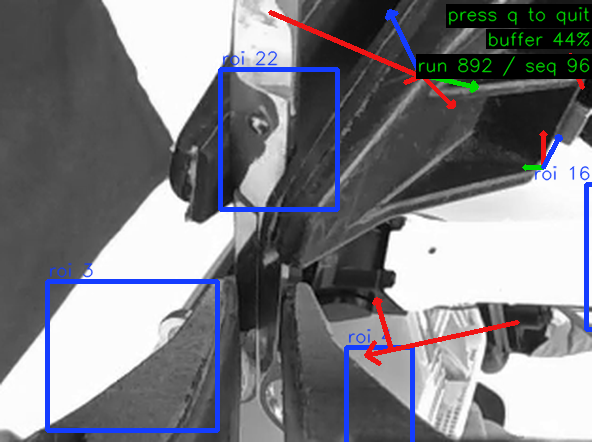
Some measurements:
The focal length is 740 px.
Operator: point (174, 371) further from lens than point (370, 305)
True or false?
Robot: false
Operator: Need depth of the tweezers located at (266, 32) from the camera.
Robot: about 4.2 in
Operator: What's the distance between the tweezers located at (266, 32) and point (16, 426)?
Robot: about 15.6 in
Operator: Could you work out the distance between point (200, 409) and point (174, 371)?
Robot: about 0.5 in
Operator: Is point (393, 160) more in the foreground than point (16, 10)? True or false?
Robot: true
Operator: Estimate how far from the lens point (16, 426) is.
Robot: about 17.2 in
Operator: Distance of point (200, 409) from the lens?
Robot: about 3.4 in
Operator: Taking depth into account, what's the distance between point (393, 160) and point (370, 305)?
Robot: about 17.9 in
